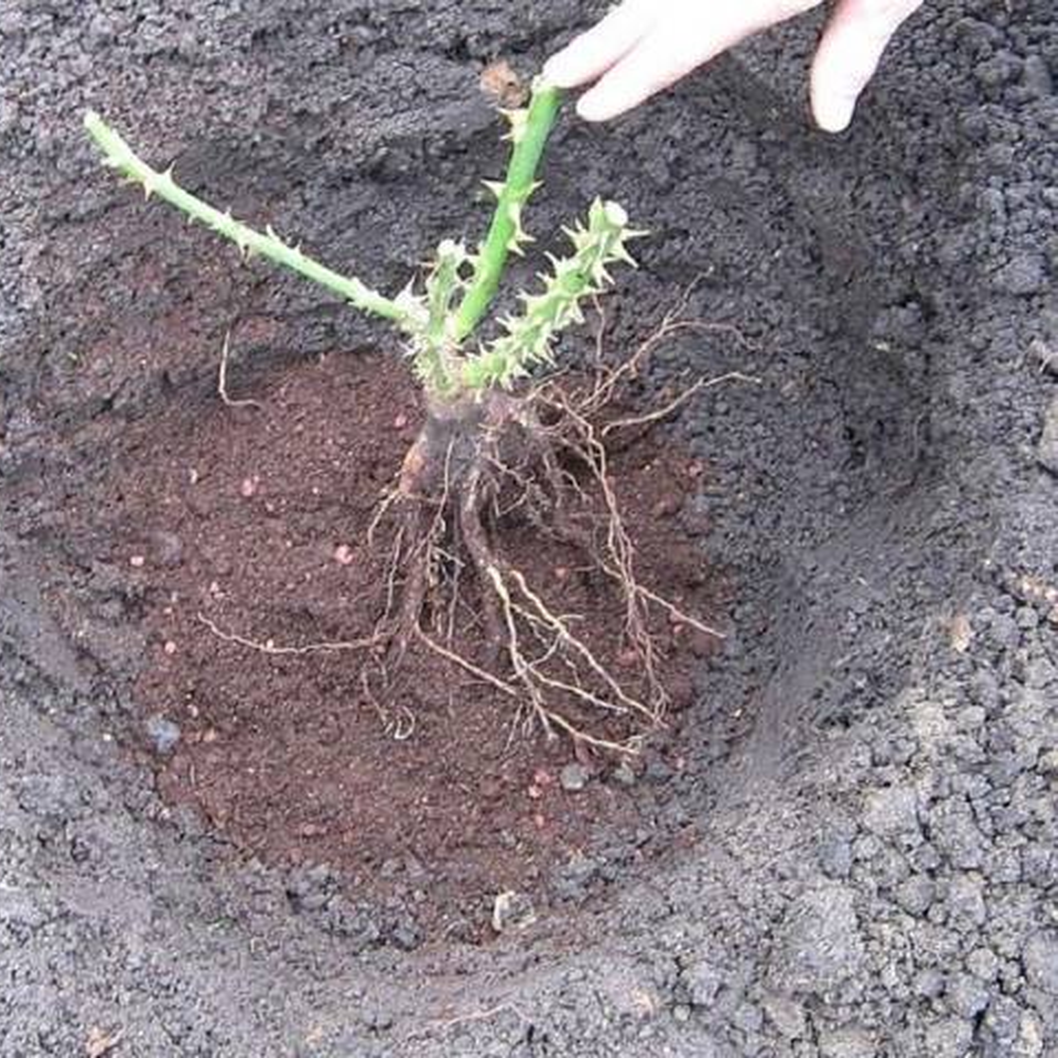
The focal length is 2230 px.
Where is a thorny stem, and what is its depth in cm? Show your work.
Location: (239, 230)
Opposite edges: (84, 124), (411, 327)
Apparent size = √((411 - 84)² + (327 - 124)²) = 385 px
True size ≈ 20.0 cm
Depth = focal length · true size / apparent size = 2230 · 20.0 / 385 = 115.8 cm
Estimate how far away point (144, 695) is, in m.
1.377
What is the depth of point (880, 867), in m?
1.166
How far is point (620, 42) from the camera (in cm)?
111.0
